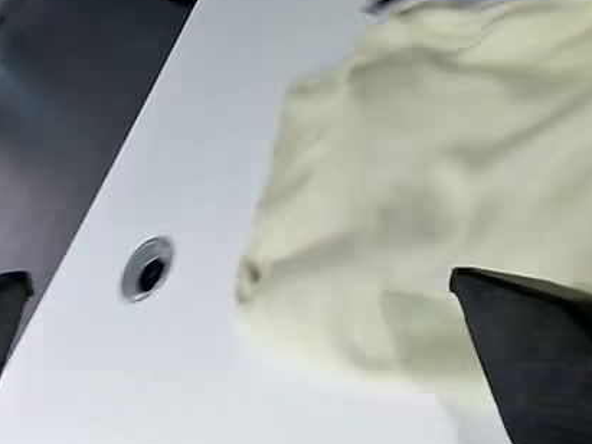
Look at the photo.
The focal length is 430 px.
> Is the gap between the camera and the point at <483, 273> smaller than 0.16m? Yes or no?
yes
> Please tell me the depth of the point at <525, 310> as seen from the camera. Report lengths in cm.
I'd estimate 7.6cm.
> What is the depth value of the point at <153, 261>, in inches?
The point at <153, 261> sits about 14.6in away.
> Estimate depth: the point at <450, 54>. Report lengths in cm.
Approximately 29.1cm.
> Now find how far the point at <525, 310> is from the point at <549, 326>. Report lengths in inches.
I'd say 0.3in.
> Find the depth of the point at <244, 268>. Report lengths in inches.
The point at <244, 268> sits about 11.7in away.
